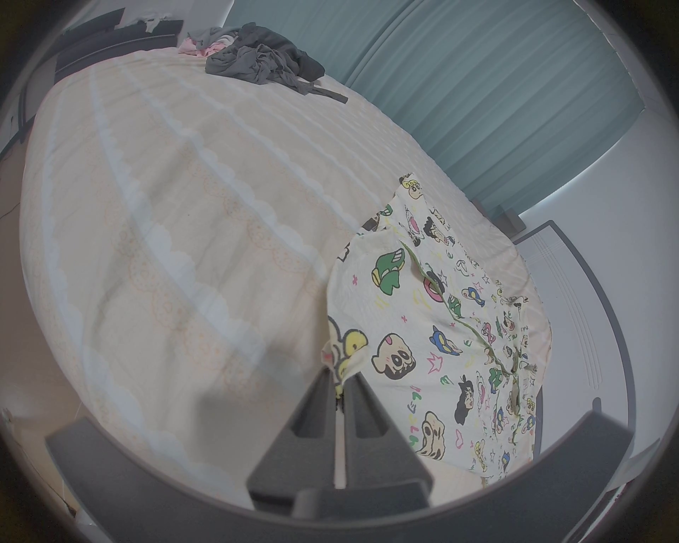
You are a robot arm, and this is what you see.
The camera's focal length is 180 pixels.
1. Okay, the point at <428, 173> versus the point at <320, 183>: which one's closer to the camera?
the point at <320, 183>
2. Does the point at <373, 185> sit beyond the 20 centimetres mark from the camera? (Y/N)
Y
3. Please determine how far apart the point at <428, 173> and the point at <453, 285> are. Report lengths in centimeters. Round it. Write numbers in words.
fifty-five centimetres
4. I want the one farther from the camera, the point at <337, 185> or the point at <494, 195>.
the point at <494, 195>
